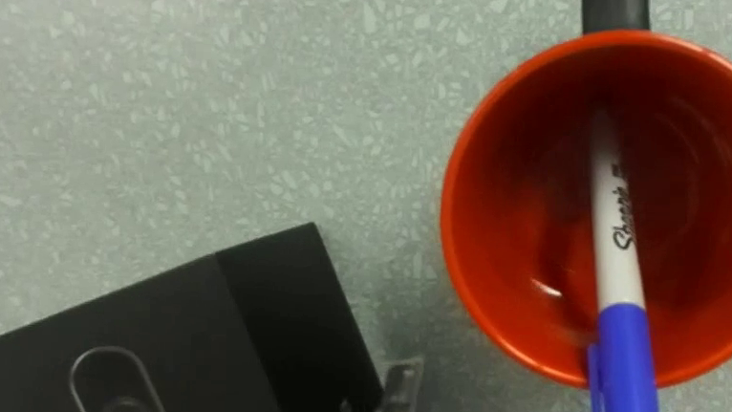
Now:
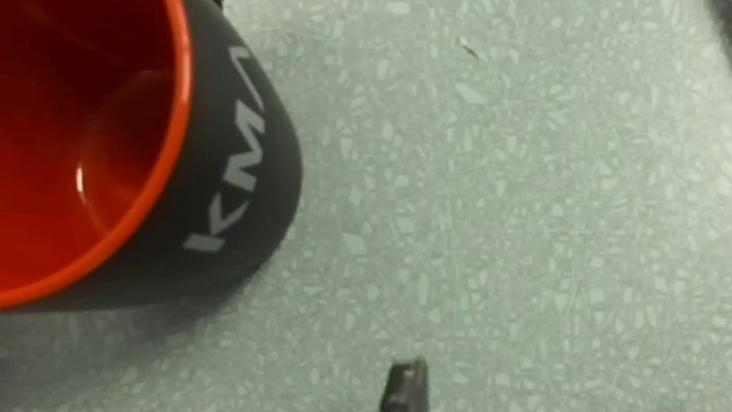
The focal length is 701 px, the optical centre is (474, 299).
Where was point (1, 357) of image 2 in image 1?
[490, 384]
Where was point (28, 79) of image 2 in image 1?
[507, 177]
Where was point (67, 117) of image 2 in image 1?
[516, 189]
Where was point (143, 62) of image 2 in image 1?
[555, 119]
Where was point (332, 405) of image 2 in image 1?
out of view
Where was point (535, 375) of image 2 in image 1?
out of view
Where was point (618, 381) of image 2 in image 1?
out of view
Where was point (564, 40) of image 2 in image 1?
out of view
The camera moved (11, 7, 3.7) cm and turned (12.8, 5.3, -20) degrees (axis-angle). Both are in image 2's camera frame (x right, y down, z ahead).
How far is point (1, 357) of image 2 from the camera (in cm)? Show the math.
Same point in image 1: (490, 384)
Lens distortion: small
Corrected for the turn = (490, 384) rotated by (-12.8, -5.3, 20) degrees = (365, 536)
Shift in x = 365 - 1 = 364 px
Pixels from centre = 365 - 474 = -109 px
Depth = (focal length · move right - pixels from centre · move ahead) / shift = (701 · 11 - (-109) · 3.7) / 364 = (7711 - (-403.3)) / 364 = 8114.3 / 364 = 22.3 cm
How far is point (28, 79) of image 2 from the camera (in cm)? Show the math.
Same point in image 1: (507, 177)
Lens distortion: small
Corrected for the turn = (507, 177) rotated by (-12.8, -5.3, 20) degrees = (455, 339)
Shift in x = 455 - 28 = 427 px
Pixels from centre = 455 - 474 = -19 px
Depth = (focal length · move right - pixels from centre · move ahead) / shift = (701 · 11 - (-19) · 3.7) / 427 = (7711 - (-70.3)) / 427 = 7781.3 / 427 = 18.2 cm
